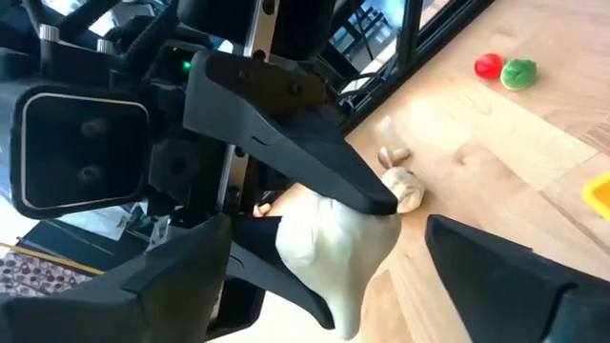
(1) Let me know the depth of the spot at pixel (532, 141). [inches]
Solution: 10.3 in.
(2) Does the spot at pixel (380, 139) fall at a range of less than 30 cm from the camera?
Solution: Nope.
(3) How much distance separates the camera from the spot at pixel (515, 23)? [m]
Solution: 0.369 m.
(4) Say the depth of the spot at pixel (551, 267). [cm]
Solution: 6.6 cm.
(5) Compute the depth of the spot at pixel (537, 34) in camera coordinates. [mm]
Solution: 329 mm.
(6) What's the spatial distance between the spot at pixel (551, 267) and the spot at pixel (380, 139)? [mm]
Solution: 392 mm.
